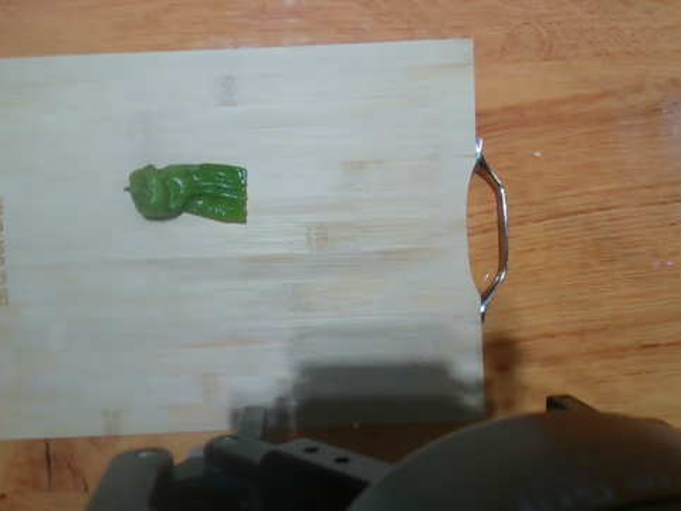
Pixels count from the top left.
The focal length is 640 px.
Compute the real length of the small wrinkled bright-green chili pepper. Measure in meters. Answer: 0.070 m
Kindly provide the distance between the small wrinkled bright-green chili pepper near 202,190 and the pale wooden cutting board near 151,325. Measure in meters. Answer: 0.093 m
Quick one: is the small wrinkled bright-green chili pepper under 0.049 m wide? Answer: yes
